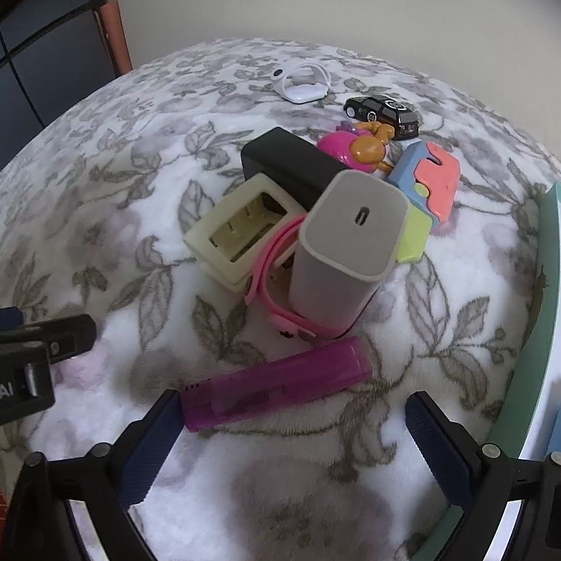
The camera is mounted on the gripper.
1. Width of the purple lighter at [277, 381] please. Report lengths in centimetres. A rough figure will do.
Maybe 2cm.
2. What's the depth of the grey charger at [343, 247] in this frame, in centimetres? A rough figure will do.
About 7cm.
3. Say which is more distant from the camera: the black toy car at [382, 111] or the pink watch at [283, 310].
That would be the black toy car.
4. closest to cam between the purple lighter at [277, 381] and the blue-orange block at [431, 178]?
The purple lighter is nearer the lens.
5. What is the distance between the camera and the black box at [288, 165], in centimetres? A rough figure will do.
The black box at [288, 165] sits about 11cm away.
